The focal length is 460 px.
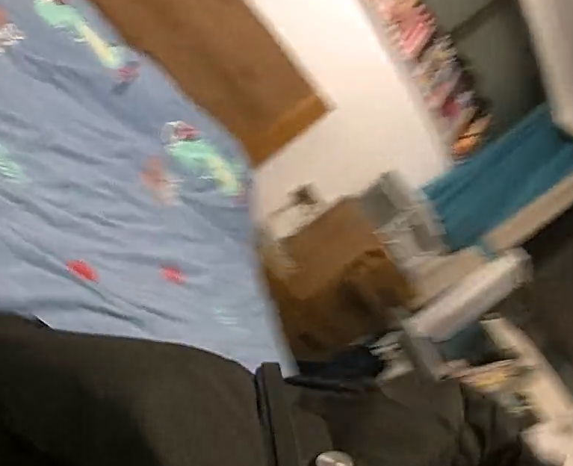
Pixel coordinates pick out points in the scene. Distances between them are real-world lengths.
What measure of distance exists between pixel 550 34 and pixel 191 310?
219.5 cm

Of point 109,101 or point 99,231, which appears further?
point 109,101

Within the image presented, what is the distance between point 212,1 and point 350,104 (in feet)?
2.41

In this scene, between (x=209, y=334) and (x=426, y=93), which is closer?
(x=209, y=334)

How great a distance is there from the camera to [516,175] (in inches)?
90.51

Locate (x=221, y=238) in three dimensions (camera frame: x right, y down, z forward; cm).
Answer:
(-17.3, 1.5, 121.9)

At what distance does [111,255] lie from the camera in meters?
0.68

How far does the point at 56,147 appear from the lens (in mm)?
715

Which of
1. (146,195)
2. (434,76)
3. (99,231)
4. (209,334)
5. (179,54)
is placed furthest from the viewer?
(434,76)

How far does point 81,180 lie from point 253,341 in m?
0.49

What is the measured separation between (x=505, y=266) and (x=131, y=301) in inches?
84.89

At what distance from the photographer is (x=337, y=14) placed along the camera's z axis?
1645 mm

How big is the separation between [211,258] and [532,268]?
6.800ft

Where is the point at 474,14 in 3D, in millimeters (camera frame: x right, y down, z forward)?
(954, -1075, 1955)

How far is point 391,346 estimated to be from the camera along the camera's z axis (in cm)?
214.6

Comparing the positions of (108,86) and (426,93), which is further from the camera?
(426,93)

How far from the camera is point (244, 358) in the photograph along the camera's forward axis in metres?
0.86

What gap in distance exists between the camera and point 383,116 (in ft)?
6.52

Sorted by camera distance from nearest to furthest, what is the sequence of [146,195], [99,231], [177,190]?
[99,231] → [146,195] → [177,190]

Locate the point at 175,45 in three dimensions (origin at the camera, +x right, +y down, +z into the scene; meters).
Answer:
(-0.371, -0.655, 1.471)

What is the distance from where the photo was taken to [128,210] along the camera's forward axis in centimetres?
82.9

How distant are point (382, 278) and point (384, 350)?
44.0cm

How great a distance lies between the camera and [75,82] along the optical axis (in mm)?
912
